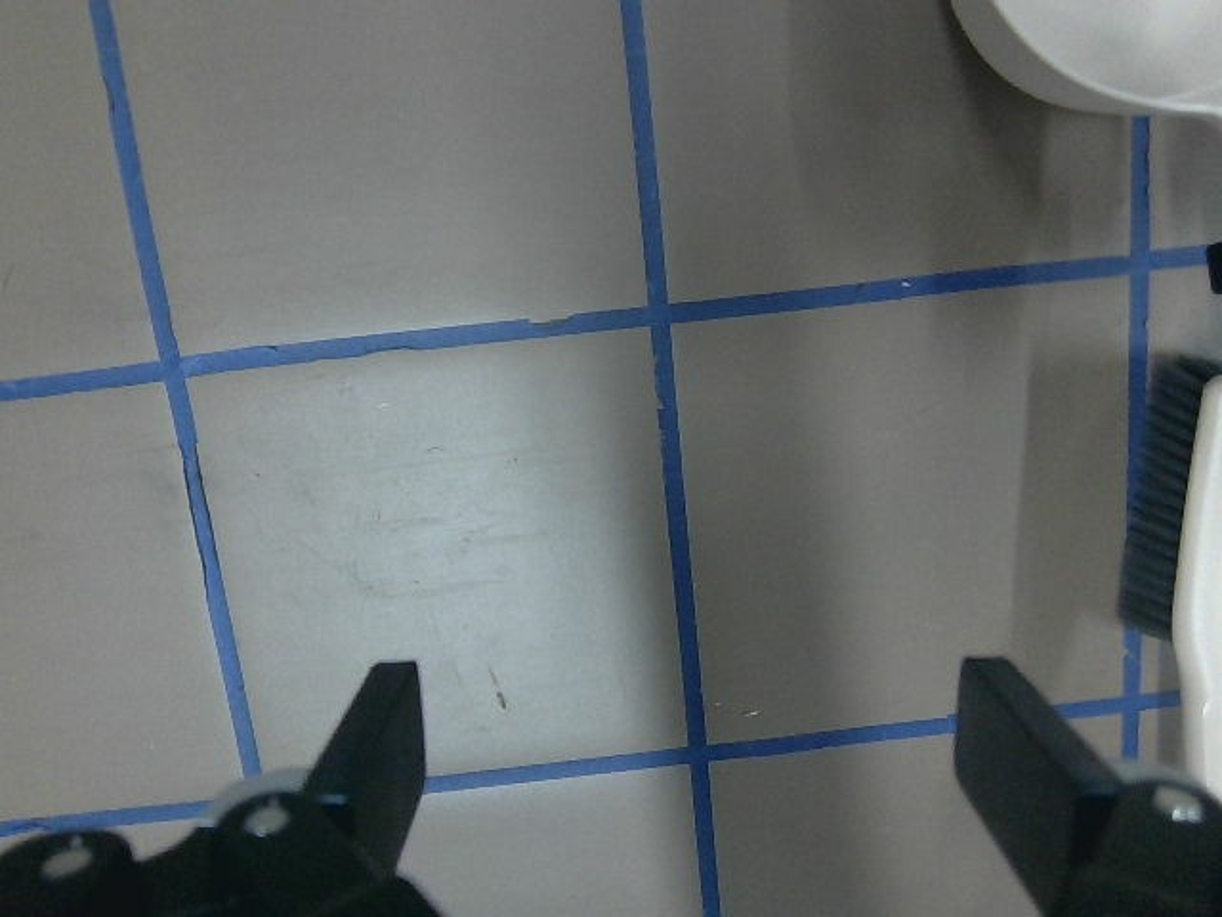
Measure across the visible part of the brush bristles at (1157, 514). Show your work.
Real span ≈ 14.5 cm
Edge pixels: (1136, 628), (1188, 356)
Span in the image = √((1188 - 1136)² + (628 - 356)²) = 277 px
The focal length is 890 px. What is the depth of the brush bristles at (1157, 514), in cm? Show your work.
Depth = focal length · real span / span in the image = 890 · 14.5 / 277 = 46.6 cm
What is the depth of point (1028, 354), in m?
0.45
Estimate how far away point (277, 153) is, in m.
0.42
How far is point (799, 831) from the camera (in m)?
0.50
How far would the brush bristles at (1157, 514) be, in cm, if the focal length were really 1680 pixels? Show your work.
Depth = focal length · real span / span in the image = 1680 · 14.5 / 277 = 87.9 cm
